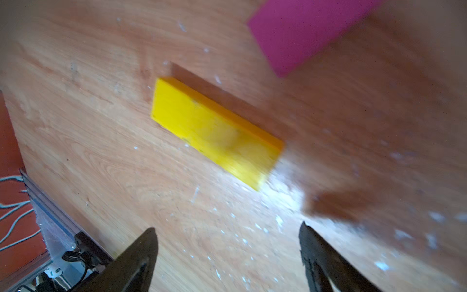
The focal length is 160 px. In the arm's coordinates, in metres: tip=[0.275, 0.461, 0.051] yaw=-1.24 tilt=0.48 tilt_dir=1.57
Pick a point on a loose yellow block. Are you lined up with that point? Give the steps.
Loose yellow block: at (214, 131)
Going straight down, the gripper lands at: (249, 202)
Error right in the picture ≈ -0.018 m
Error up in the picture ≈ 0.054 m
Picture right, in the arm's axes = (cos(yaw), sin(yaw)) = (cos(-1.24), sin(-1.24)) = (0.325, -0.946)
Picture up, in the arm's axes = (-sin(yaw), cos(yaw)) = (0.946, 0.325)
Move = error right × picture right + error up × picture up = -0.018 × (0.325, -0.946) + 0.054 × (0.946, 0.325) = (0.045, 0.035) m
Goal = tip + move = (0.275, 0.461) + (0.045, 0.035) = (0.320, 0.496) m
Length of the move = √(0.045² + 0.035²) = 0.057 m
Lined up (within 0.02 m)? 0.057 ≥ 0.02, so no
